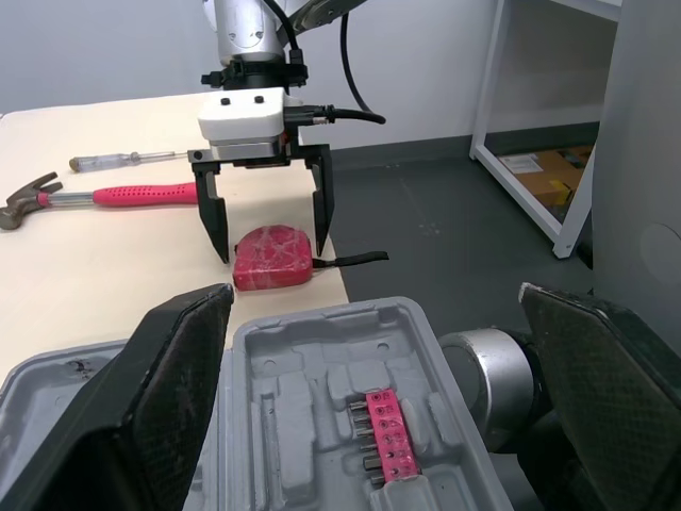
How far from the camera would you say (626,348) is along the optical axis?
6.7 centimetres

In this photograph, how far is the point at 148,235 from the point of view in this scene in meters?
0.366

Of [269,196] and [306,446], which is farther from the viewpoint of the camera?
[269,196]

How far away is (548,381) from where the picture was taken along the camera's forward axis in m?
0.090

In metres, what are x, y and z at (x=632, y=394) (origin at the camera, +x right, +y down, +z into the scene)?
(0.046, 0.021, 0.065)

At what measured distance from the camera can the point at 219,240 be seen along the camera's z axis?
0.314 metres

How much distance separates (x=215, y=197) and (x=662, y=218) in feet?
0.879

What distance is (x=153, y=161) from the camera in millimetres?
466

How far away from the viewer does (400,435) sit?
0.693ft

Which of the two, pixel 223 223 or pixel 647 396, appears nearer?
pixel 647 396

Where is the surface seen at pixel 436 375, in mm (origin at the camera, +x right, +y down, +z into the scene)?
(54, 67, 238)

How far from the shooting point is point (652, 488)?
0.061m

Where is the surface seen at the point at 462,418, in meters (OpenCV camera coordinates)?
(0.063, 0.084, 0.218)

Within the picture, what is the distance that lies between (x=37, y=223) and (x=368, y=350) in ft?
1.125

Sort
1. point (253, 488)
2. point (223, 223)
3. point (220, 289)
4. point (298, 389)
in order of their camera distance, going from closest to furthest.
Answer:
point (220, 289) → point (253, 488) → point (298, 389) → point (223, 223)

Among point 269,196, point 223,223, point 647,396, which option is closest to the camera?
point 647,396

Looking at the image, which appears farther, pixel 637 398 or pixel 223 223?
pixel 223 223

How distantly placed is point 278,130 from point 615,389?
0.207 metres

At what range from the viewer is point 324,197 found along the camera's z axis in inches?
11.88

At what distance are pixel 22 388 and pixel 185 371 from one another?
0.237 metres

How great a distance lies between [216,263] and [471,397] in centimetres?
22.1

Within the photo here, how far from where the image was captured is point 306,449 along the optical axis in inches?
8.25

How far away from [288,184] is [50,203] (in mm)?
230
